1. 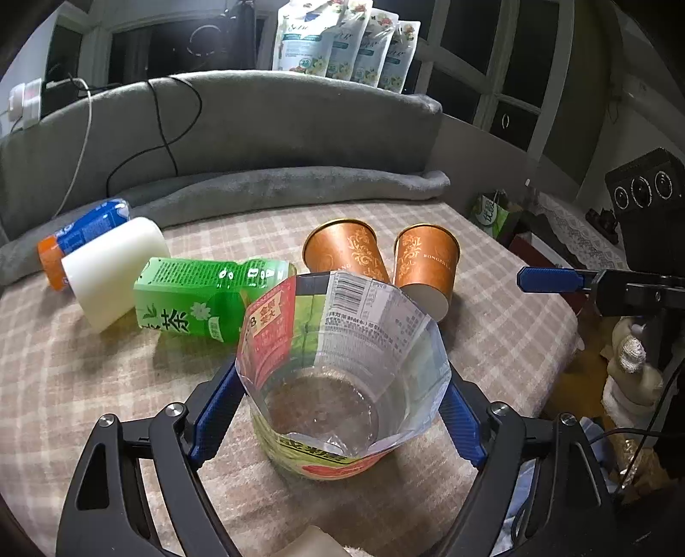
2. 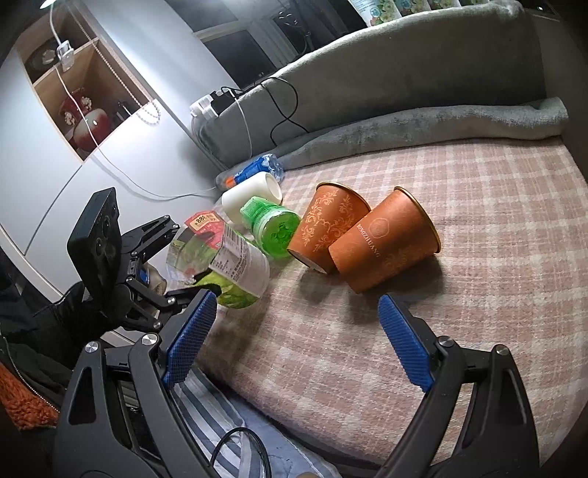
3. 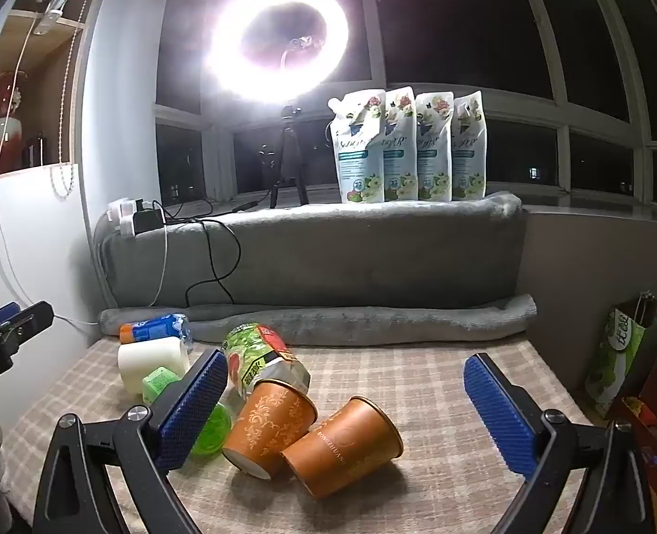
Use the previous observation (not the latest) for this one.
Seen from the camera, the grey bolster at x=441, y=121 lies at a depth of 0.25m.
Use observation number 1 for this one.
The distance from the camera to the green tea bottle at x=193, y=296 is 0.15m.
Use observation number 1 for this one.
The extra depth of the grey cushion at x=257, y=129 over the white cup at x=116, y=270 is 0.16m.
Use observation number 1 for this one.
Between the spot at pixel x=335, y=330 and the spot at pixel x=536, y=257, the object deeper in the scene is the spot at pixel x=536, y=257.
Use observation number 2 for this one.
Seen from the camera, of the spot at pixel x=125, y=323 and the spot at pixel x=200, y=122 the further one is the spot at pixel x=200, y=122.
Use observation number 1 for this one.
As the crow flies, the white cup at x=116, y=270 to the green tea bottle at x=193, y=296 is 0.08m.
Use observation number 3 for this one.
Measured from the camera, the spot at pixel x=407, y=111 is 0.46m away.
